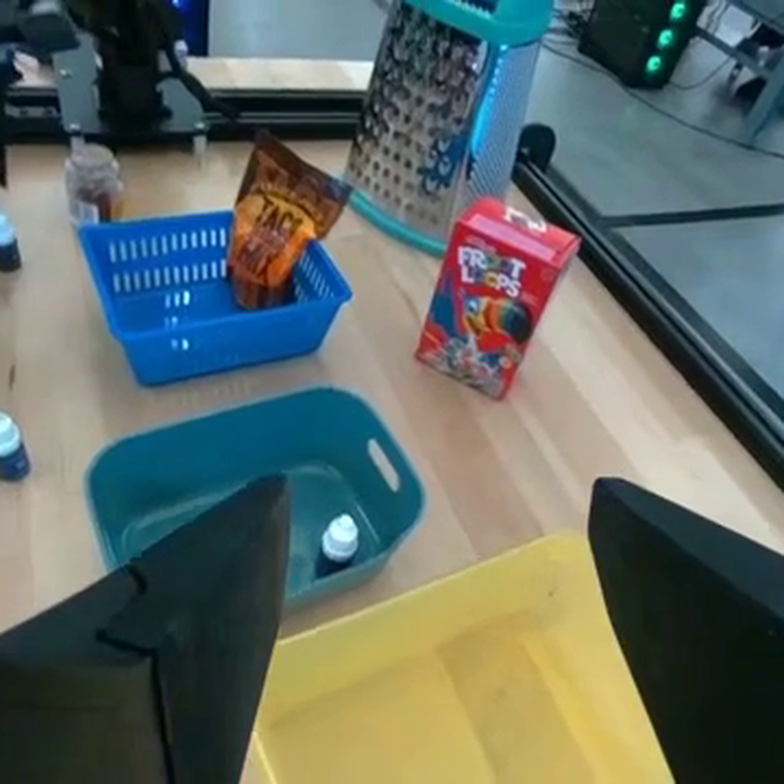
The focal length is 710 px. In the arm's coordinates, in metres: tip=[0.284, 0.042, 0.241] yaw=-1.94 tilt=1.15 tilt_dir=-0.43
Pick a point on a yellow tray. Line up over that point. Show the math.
Yellow tray: at (475, 676)
Spot straight below the gripper: below the image
Error right in the image ≈ 0.077 m
Error up in the image ≈ 0.089 m
Image right, in the arm's axes = (cos(yaw), sin(yaw)) = (cos(-1.94), sin(-1.94)) = (-0.361, -0.933)
Image up, in the arm's axes = (-sin(yaw), cos(yaw)) = (0.933, -0.361)
Move = error right × image right + error up × image up = 0.077 × (-0.361, -0.933) + 0.089 × (0.933, -0.361) = (0.055, -0.104) m
New position = tip + move = (0.284, 0.042) + (0.055, -0.104) = (0.339, -0.062) m
Distance to move = √(0.055² + (-0.104)²) = 0.118 m
Lined up before moving (within 0.02 m)? 0.118 ≥ 0.02, so no
